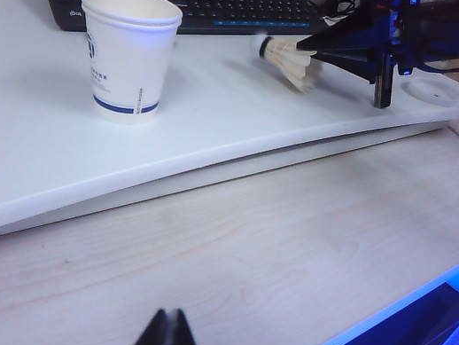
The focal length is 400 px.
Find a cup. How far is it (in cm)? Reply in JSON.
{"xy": [131, 25], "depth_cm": 27.8}
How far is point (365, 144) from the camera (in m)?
0.486
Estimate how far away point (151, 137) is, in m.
0.327
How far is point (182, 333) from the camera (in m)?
0.087
